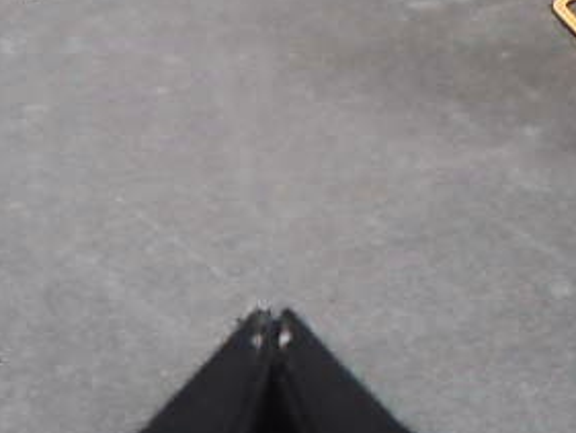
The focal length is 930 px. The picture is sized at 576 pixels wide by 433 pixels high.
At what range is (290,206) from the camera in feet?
1.041

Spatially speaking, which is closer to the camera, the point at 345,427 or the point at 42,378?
the point at 345,427

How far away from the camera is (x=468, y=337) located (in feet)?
0.880

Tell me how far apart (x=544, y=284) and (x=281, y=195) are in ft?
0.302

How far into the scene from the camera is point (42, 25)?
1.408 ft

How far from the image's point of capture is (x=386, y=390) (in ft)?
0.840

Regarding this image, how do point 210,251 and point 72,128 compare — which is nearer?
point 210,251

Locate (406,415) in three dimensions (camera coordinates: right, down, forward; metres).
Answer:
(0.031, 0.052, 0.250)

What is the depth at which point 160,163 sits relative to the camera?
341 mm

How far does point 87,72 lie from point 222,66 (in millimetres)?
58

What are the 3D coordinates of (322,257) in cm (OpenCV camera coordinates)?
(1.1, 1.3, 29.7)

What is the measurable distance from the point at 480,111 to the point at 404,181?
0.051m

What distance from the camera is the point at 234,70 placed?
0.386 metres

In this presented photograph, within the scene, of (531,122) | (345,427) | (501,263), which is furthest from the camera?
(531,122)

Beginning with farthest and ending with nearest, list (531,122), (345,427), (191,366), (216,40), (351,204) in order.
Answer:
1. (216,40)
2. (531,122)
3. (351,204)
4. (191,366)
5. (345,427)

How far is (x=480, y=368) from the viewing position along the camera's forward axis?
0.260 m

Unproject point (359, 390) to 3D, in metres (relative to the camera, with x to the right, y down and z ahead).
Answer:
(0.008, 0.019, 0.105)

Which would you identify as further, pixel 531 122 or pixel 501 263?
pixel 531 122

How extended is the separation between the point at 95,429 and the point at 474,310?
0.368 feet

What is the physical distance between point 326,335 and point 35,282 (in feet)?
0.314

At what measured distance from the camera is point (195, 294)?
288mm

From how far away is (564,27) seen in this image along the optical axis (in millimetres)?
395

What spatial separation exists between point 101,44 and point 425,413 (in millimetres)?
239
